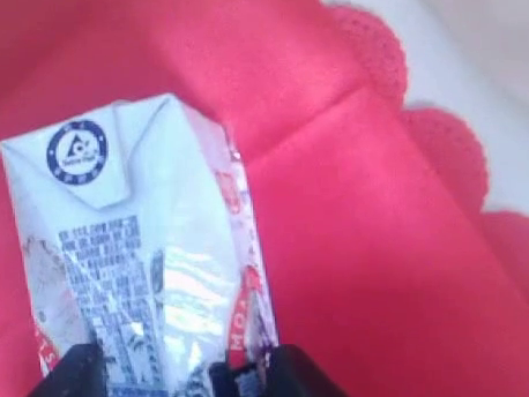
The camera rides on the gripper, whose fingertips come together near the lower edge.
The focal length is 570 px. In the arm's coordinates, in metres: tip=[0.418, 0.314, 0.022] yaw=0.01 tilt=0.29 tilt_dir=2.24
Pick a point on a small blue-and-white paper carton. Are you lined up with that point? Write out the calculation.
Small blue-and-white paper carton: pixel (143, 262)
Spot straight below the gripper: (190, 388)
Error right in the image: about -0.007 m
Error up in the image: about 0.030 m
Image right, in the arm's axes = (cos(yaw), sin(yaw)) = (cos(0.01), sin(0.01)) = (1.000, 0.010)
Image up, in the arm's axes = (-sin(yaw), cos(yaw)) = (-0.010, 1.000)
Move = error right * image right + error up * image up = -0.007 * (1.000, 0.010) + 0.030 * (-0.010, 1.000) = (-0.007, 0.030) m
Target = tip + move = (0.418, 0.314) + (-0.007, 0.030) = (0.411, 0.344) m
Length of the move = sqrt((-0.007)^2 + 0.030^2) = 0.031 m
Lined up (within 0.02 m)? 0.031 >= 0.02, so no
